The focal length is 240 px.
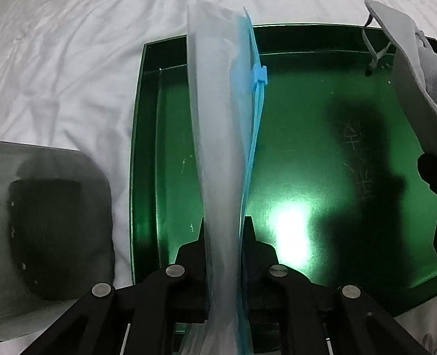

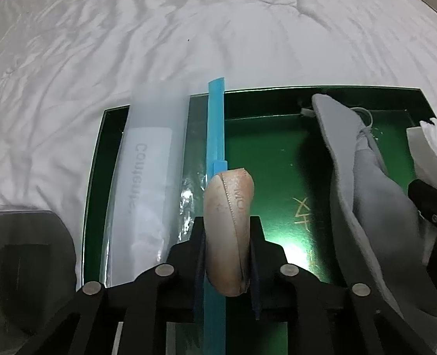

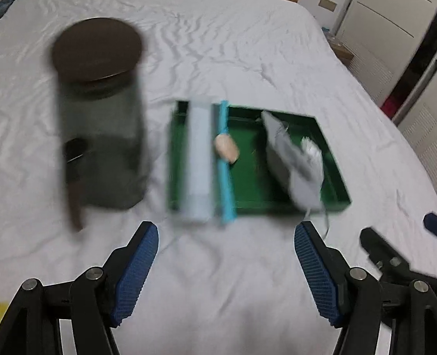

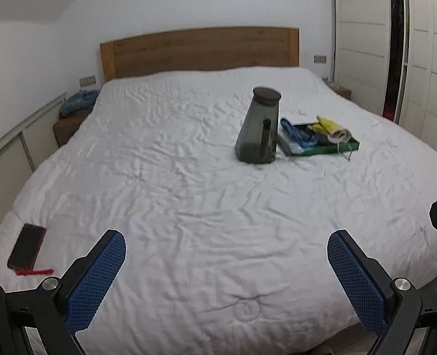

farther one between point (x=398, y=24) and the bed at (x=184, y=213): point (x=398, y=24)
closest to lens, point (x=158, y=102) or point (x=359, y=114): point (x=359, y=114)
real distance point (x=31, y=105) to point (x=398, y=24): 3.037m
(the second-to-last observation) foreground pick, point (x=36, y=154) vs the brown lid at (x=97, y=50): the brown lid at (x=97, y=50)
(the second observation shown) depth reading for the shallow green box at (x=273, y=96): 0.179m
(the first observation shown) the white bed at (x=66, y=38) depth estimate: 0.215m
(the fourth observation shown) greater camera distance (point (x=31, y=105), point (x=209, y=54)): point (x=209, y=54)
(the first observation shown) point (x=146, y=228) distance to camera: 0.142m
